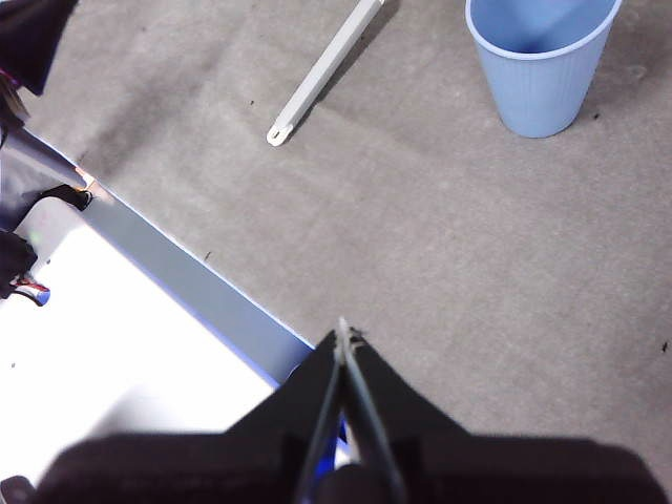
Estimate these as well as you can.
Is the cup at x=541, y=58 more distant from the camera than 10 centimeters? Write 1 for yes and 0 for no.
1

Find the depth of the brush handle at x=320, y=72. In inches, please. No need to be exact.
17 inches

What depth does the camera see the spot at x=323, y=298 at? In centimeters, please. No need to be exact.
37 centimeters

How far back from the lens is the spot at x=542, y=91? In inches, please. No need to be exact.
11 inches

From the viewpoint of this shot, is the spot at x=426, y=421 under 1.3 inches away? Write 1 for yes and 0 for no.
0

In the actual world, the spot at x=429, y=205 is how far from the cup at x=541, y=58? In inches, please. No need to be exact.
5 inches

